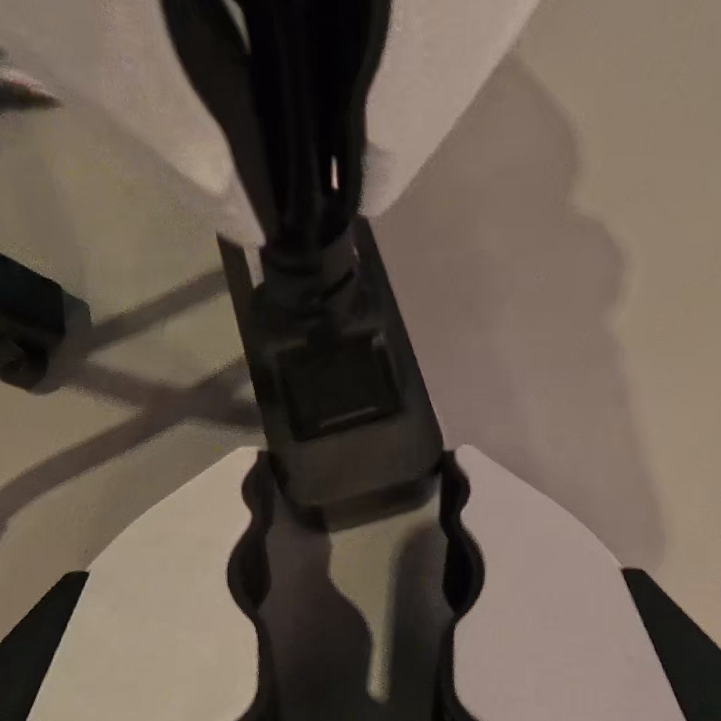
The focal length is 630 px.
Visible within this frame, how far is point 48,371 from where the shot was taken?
0.180m

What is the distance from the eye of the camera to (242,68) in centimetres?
7.2

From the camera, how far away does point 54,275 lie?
198 millimetres

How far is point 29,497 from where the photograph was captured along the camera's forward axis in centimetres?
16.1

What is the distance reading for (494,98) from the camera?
0.734 feet

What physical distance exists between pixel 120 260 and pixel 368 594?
0.411 ft

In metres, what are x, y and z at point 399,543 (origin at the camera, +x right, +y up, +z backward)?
(0.010, -0.047, -0.149)

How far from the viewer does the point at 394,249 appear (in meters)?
0.195

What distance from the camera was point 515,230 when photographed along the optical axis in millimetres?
196

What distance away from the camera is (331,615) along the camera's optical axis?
0.461 feet

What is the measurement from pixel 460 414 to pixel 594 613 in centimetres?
8.9

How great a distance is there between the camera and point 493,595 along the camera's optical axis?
0.084 m

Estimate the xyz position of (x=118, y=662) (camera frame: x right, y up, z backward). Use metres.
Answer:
(-0.030, -0.038, -0.072)

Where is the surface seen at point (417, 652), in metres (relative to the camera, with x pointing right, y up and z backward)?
(0.013, -0.069, -0.135)
